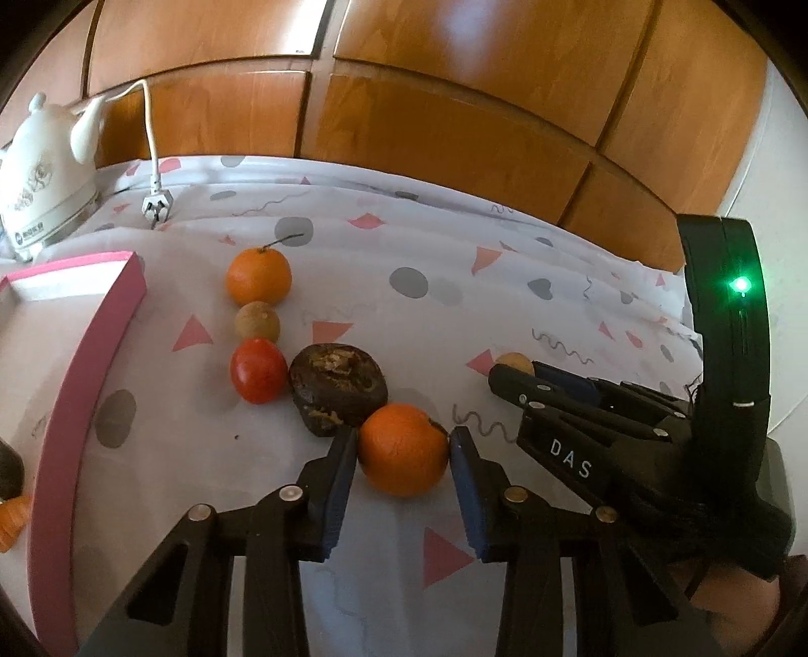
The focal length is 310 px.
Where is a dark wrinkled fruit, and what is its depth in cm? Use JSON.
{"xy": [336, 387], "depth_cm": 12.9}
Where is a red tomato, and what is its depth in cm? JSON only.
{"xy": [258, 372], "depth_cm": 12.4}
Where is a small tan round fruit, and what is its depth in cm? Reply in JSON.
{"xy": [513, 361], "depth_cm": 17.6}
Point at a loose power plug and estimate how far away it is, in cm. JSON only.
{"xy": [157, 207], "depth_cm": 20.1}
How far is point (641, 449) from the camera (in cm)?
7.7
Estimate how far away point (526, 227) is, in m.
0.37
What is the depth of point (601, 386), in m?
0.15
